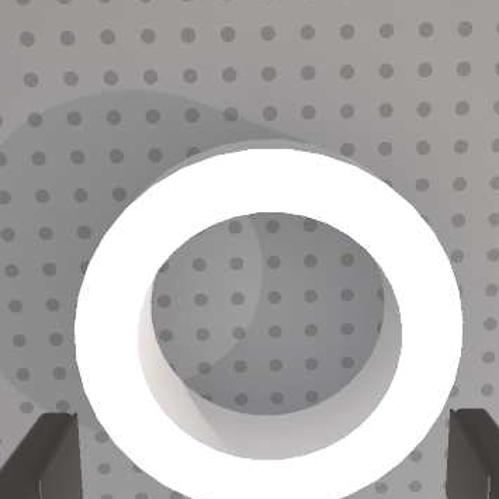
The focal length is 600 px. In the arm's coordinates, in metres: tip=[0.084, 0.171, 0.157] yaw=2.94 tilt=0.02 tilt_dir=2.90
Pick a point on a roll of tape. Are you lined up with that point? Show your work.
Roll of tape: at (269, 444)
Where the gripper would land: (260, 322)
Gap right in the picture: about 0.003 m
Gap up in the picture: about -0.033 m
Picture right, in the arm's axes = (cos(yaw), sin(yaw)) = (cos(2.94), sin(2.94)) = (-0.980, 0.200)
Picture up, in the arm's axes = (-sin(yaw), cos(yaw)) = (-0.200, -0.980)
Move = gap right * picture right + gap up * picture up = 0.003 * (-0.980, 0.200) + (-0.033) * (-0.200, -0.980) = (0.004, 0.033) m
Target = tip + move = (0.084, 0.171) + (0.004, 0.033) = (0.088, 0.204) m
Length of the move = sqrt(0.004^2 + 0.033^2) = 0.033 m
Lined up (within 0.02 m)? 0.033 >= 0.02, so no
